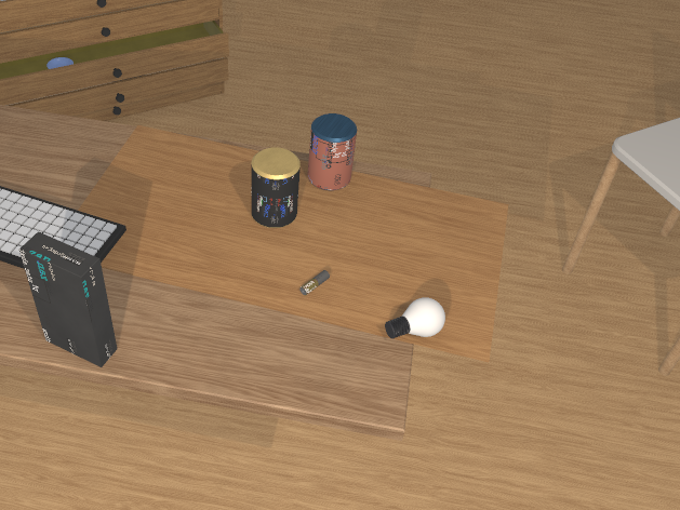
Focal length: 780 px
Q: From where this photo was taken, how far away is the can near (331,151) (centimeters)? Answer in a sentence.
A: Along the camera's viewing axis, the can near (331,151) is 124.1 cm out.
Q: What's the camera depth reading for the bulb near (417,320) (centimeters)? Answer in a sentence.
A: Seen from the camera, the bulb near (417,320) lies at a depth of 107.3 cm.
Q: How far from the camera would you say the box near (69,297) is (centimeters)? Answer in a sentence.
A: The estimated depth of the box near (69,297) from the camera is 94.1 cm.
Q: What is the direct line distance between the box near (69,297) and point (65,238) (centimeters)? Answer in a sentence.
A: The real-world distance between the box near (69,297) and point (65,238) is approximately 24.5 cm.
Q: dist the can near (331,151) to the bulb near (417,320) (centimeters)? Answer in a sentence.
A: The straight-line distance between the can near (331,151) and the bulb near (417,320) is 32.7 cm.
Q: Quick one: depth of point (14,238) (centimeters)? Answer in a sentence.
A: The z-distance from the camera to point (14,238) is 114.7 cm.
